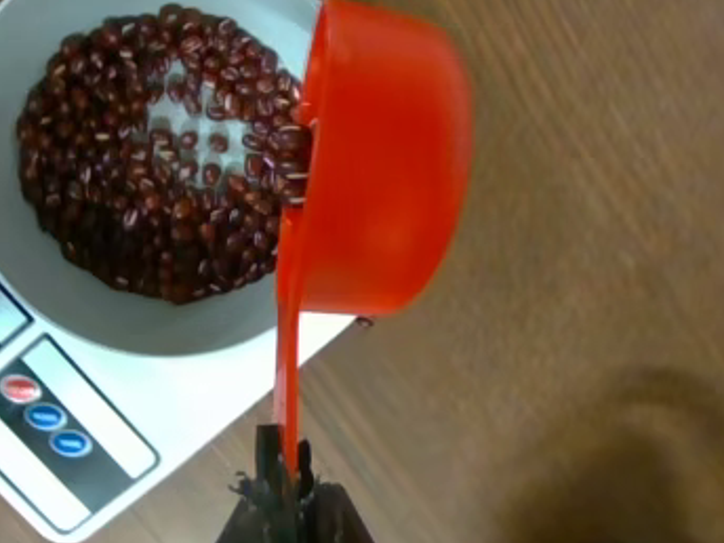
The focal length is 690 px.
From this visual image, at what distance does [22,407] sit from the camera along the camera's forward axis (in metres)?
0.255

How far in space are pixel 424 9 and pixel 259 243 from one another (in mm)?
128

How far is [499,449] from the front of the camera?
314mm

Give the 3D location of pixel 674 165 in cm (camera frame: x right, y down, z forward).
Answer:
(13.7, -4.7, 31.3)

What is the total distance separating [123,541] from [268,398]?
8.8 cm

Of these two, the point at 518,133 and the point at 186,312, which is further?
the point at 518,133

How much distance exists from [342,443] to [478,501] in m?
0.070

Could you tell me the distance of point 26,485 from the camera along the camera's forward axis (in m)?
0.260

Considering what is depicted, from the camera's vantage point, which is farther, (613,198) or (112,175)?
(613,198)

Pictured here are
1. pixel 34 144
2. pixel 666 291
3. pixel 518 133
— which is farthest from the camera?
pixel 666 291

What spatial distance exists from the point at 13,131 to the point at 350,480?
19.8cm

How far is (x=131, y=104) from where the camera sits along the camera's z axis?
213mm

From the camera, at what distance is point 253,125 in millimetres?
224

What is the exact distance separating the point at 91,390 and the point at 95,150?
9.7cm

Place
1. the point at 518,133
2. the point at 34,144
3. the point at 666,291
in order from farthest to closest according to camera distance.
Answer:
the point at 666,291 → the point at 518,133 → the point at 34,144

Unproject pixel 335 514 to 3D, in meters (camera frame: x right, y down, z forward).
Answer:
(-0.003, 0.028, 0.079)

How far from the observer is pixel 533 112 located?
298mm

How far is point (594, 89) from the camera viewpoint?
302mm

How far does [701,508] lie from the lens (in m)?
0.337

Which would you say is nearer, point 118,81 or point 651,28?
point 118,81

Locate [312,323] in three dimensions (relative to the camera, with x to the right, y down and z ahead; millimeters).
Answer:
(-19, 19, 254)

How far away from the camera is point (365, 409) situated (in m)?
0.299

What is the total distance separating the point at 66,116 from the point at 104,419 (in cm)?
11.8
